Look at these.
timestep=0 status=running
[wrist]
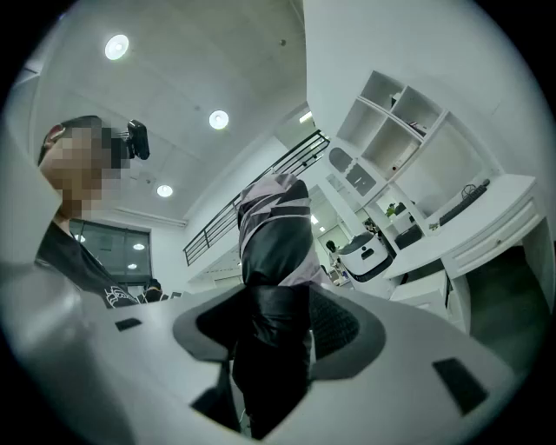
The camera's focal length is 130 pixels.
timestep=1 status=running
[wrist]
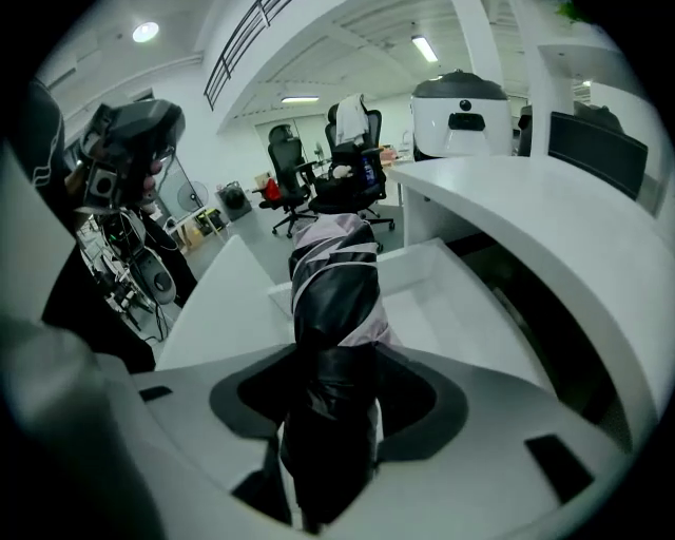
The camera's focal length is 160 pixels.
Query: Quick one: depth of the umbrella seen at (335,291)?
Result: 0.10 metres or so.
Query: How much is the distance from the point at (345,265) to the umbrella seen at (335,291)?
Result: Around 0.02 metres, point to point.
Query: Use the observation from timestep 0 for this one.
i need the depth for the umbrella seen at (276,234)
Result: Approximately 0.10 metres.
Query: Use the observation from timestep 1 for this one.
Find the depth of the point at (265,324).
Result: That's 0.22 metres.
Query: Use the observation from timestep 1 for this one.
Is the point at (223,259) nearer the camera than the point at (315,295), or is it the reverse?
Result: The point at (315,295) is closer to the camera.
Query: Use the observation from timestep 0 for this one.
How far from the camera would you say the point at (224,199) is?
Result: Roughly 3.91 metres.
